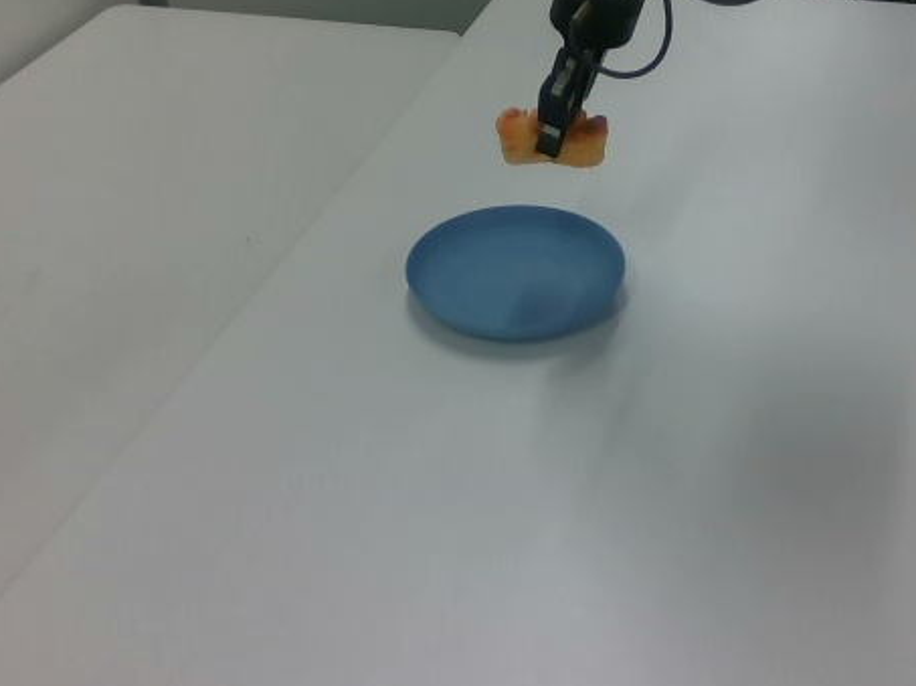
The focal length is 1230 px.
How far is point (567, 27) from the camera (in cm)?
104.0
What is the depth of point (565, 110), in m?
1.063
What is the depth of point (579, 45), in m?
1.043
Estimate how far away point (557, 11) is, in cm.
104.5
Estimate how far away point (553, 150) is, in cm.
113.5
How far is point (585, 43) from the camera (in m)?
1.040
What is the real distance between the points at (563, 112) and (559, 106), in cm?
0.9
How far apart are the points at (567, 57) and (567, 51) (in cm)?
0.7
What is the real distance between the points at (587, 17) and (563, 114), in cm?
8.7
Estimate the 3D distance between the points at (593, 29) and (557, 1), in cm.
4.2
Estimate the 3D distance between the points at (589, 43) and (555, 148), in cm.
12.7
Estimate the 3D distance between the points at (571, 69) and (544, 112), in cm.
5.2
